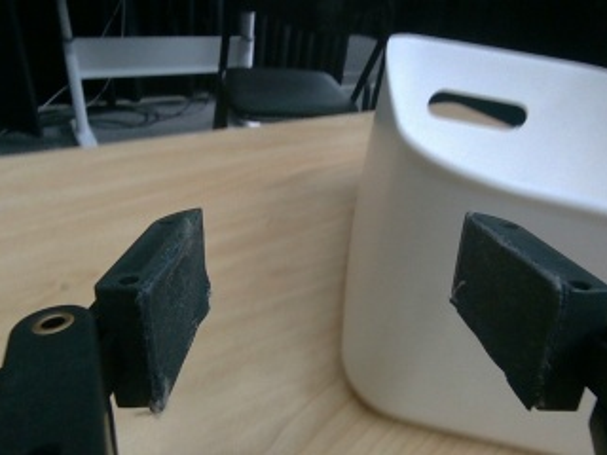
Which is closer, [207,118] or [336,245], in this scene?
[336,245]

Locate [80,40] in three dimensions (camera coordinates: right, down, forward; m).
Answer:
(-0.844, -0.707, 1.530)

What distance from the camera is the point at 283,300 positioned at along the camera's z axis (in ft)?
0.91

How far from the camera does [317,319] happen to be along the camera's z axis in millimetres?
269

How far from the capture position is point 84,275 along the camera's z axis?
0.27 metres

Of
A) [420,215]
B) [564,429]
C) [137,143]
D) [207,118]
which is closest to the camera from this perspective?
[420,215]

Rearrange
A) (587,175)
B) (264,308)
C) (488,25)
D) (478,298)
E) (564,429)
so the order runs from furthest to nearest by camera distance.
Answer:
(488,25), (587,175), (264,308), (564,429), (478,298)

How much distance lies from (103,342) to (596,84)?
1.434 feet

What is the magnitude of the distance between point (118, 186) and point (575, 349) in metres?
0.37

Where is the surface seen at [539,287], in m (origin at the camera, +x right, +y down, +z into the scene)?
(0.042, 0.011, 0.074)

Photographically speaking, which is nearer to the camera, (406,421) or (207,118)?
(406,421)

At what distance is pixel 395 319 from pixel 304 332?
8.5 centimetres

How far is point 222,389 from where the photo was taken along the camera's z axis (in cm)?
21.8

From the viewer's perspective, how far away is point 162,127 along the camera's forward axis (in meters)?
1.86

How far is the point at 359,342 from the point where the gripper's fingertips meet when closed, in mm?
113

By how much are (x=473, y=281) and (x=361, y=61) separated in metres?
2.88

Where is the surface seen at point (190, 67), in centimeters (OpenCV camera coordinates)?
(-49.6, -70.2, 179.0)

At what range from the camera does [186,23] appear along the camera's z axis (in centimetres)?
194.7

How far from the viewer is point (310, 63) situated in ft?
8.09

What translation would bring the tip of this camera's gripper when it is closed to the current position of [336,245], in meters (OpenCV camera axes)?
(0.020, 0.007, 0.224)

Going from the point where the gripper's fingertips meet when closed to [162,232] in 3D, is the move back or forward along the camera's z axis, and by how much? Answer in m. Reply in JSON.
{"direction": "back", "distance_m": 0.024}

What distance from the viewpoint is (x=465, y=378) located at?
18.8cm

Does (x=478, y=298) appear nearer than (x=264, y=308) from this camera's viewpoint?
Yes

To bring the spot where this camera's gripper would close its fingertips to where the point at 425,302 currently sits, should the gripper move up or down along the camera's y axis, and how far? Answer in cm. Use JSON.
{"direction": "down", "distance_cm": 2.4}

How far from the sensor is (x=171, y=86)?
214.7 cm

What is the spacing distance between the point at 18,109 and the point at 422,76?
4.919ft

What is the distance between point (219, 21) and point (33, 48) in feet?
2.65
